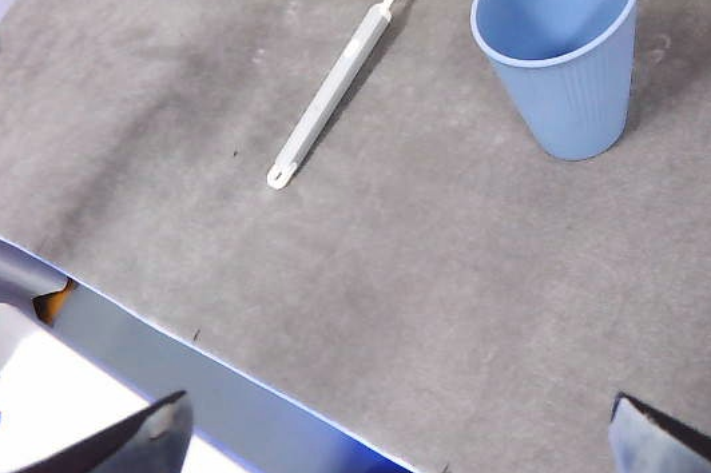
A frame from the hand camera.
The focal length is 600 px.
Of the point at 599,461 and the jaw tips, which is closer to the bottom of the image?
The point at 599,461
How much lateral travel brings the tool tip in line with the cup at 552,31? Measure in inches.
Right 3.5 inches
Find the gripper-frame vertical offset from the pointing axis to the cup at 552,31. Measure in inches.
Up 3.4 inches
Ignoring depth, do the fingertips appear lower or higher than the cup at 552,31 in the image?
Lower
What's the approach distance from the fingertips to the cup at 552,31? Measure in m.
0.274 metres
